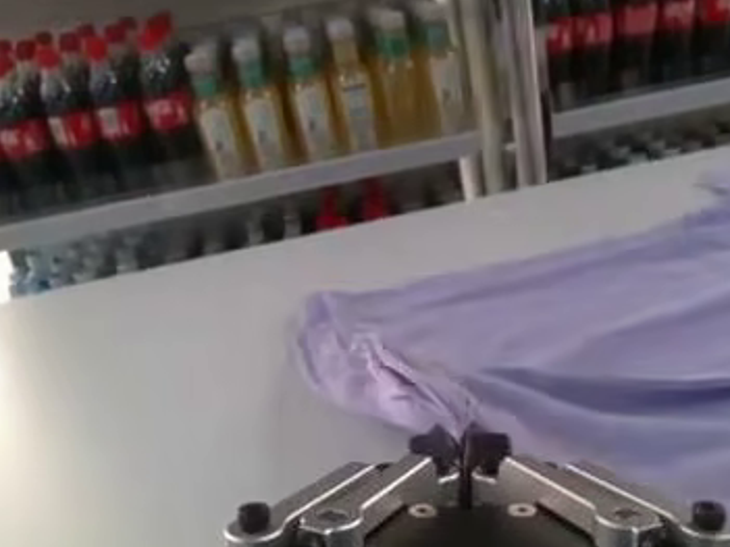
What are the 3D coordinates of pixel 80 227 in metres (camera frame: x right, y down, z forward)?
(-0.434, -0.070, 1.083)

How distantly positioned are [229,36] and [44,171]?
0.36 m

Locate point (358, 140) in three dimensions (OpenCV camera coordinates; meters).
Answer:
(-0.008, -0.211, 1.094)

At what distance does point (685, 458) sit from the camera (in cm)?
28.6

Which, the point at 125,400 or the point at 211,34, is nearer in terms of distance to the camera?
the point at 125,400

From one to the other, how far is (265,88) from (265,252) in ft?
1.83

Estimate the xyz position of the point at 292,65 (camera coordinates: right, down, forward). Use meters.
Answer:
(-0.108, -0.315, 1.054)

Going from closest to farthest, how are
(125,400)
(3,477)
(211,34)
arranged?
(3,477)
(125,400)
(211,34)

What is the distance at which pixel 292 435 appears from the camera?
0.35 meters

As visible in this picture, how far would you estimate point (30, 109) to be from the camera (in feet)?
3.40

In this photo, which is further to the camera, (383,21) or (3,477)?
(383,21)

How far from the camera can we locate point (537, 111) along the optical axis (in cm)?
98.0

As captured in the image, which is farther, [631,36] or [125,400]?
[631,36]

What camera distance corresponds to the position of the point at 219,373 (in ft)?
1.36

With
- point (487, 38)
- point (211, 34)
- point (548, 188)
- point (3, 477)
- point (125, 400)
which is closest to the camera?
point (3, 477)

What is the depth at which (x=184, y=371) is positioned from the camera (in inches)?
16.69

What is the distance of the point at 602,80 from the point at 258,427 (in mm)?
951

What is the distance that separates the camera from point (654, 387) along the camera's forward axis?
1.049ft

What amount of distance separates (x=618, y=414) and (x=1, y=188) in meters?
1.03

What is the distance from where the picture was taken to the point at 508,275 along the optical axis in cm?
44.6

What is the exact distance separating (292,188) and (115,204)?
0.27 meters

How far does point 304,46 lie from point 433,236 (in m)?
0.61

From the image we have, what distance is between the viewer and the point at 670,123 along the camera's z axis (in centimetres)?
135.8
